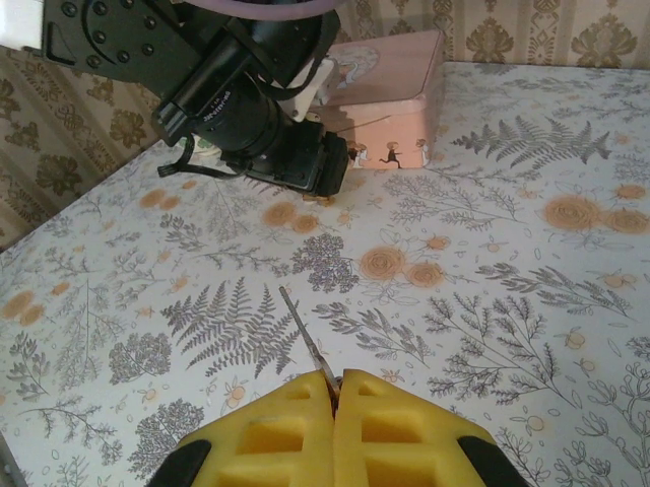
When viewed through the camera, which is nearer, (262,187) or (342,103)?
(342,103)

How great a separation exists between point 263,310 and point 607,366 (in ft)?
0.868

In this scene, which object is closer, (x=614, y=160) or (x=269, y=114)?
(x=269, y=114)

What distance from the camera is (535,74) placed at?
0.523 metres

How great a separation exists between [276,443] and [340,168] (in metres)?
0.331

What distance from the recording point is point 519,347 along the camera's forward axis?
28.0 centimetres

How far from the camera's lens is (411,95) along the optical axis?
39.0 cm

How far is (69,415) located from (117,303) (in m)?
0.118

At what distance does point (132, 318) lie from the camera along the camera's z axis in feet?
1.314

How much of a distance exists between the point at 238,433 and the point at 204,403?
277 millimetres

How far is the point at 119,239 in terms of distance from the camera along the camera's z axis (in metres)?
0.504

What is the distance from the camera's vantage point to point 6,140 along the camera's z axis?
1.939 feet

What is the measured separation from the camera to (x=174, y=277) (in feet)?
1.398

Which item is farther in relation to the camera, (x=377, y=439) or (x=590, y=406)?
(x=590, y=406)

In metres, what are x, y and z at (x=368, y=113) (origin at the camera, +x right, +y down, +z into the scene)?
(0.042, -0.135, 0.411)

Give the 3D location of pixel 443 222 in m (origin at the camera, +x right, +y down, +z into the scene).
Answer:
(0.111, -0.020, 0.381)

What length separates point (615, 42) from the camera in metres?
0.478
